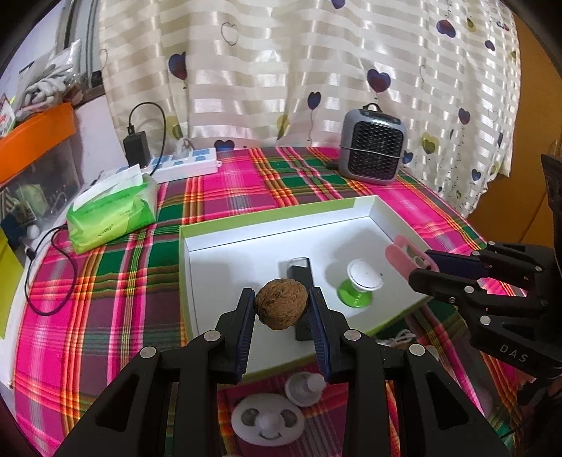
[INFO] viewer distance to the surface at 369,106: 33.8 centimetres.
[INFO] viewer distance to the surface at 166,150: 38.8 centimetres.
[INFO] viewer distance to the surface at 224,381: 6.5 centimetres.
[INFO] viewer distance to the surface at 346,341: 7.4 centimetres.
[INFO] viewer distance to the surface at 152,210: 23.5 centimetres.
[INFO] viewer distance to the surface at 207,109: 35.9 centimetres.
